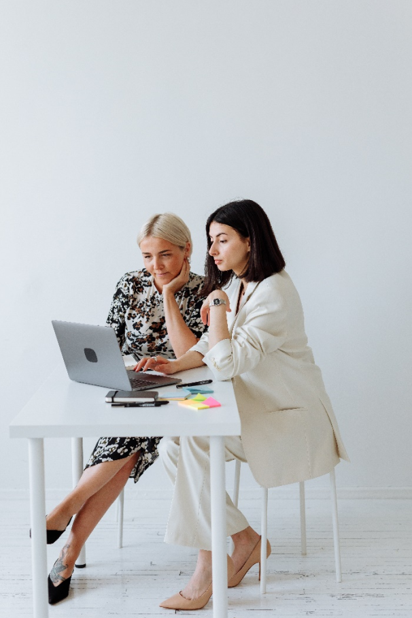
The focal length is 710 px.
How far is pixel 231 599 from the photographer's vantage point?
231 cm

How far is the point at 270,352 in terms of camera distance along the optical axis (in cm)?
227

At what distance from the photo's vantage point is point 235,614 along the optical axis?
7.24ft

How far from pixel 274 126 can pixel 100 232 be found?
0.86 metres

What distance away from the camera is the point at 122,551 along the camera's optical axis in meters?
2.67

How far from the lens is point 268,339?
7.22 feet

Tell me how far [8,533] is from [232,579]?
1.01 m

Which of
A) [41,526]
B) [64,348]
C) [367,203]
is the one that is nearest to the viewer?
[41,526]

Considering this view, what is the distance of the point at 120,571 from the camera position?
8.24 ft

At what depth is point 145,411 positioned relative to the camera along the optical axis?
1.81m

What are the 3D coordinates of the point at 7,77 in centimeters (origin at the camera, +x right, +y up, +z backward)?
(-84, 98, -298)

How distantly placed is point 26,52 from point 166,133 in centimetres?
68

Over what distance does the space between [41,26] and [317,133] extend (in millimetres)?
1242

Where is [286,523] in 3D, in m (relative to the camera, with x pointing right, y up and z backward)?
(0.33, -0.89, -2.93)

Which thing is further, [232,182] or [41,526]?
[232,182]

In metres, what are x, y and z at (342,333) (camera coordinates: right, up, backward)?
(0.59, -0.11, -3.05)

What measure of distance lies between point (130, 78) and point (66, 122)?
0.33 metres

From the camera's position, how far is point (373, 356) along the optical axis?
3059mm

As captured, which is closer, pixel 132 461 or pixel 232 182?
pixel 132 461

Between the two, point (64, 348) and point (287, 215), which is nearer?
point (64, 348)

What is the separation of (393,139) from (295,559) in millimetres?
1725

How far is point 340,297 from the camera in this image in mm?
3027

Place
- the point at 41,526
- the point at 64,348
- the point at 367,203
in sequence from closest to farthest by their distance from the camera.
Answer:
1. the point at 41,526
2. the point at 64,348
3. the point at 367,203
